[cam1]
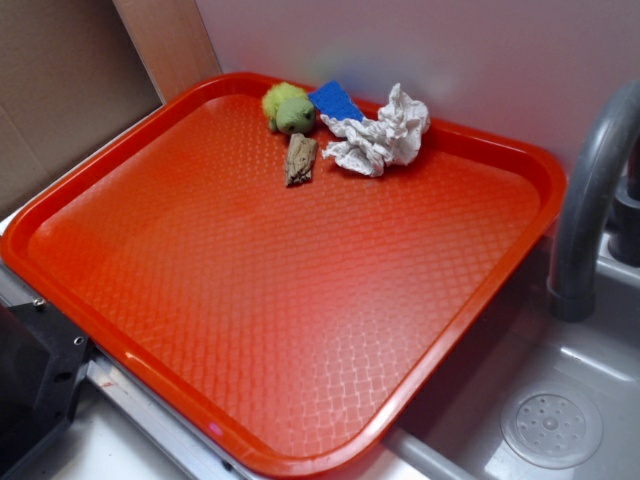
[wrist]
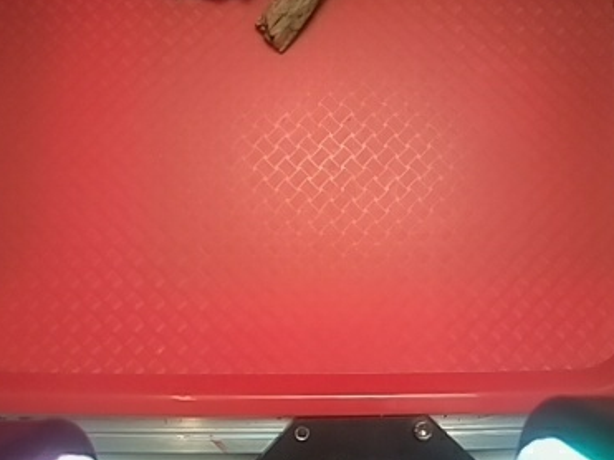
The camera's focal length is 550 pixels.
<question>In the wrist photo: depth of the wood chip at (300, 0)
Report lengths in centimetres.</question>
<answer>29.4</answer>
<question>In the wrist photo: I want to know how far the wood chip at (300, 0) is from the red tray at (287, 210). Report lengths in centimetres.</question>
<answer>11.3</answer>
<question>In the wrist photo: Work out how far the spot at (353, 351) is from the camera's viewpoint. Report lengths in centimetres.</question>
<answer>28.3</answer>
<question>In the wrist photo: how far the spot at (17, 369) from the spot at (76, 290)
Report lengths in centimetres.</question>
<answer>5.4</answer>
